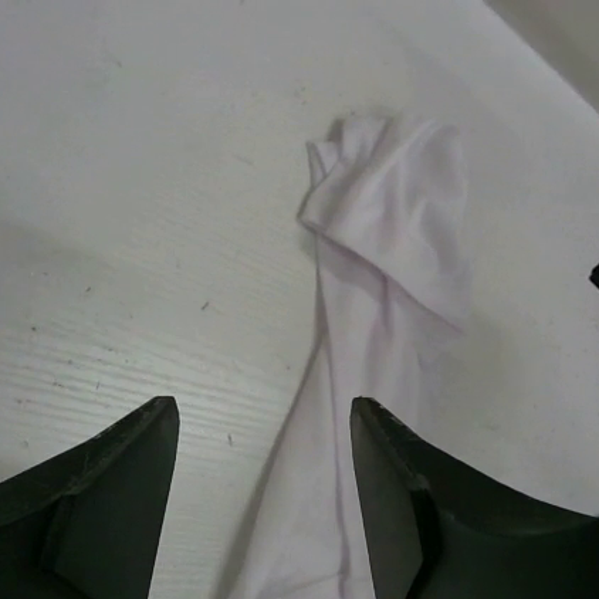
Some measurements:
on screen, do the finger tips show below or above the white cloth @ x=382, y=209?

In the image, the finger tips are below the white cloth @ x=382, y=209.

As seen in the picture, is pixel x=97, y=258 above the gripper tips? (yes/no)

Yes.

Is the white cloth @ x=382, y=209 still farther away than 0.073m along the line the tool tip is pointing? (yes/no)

Yes

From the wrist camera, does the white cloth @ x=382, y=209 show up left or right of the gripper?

Hmm, right.

